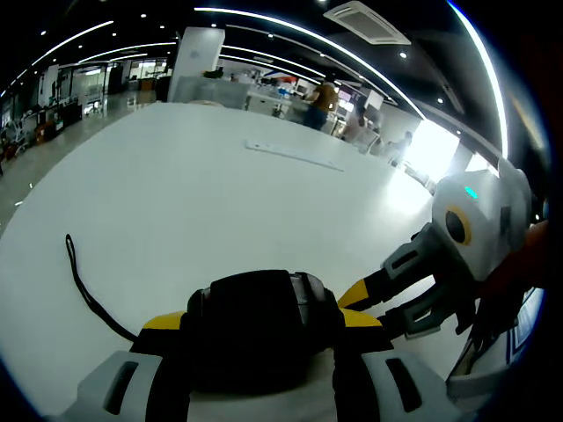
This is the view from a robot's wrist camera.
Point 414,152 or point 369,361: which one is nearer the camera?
point 369,361
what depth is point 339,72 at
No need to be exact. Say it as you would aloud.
four hundred thirty-four centimetres
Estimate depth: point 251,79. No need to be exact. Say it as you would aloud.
four hundred fifty-four centimetres
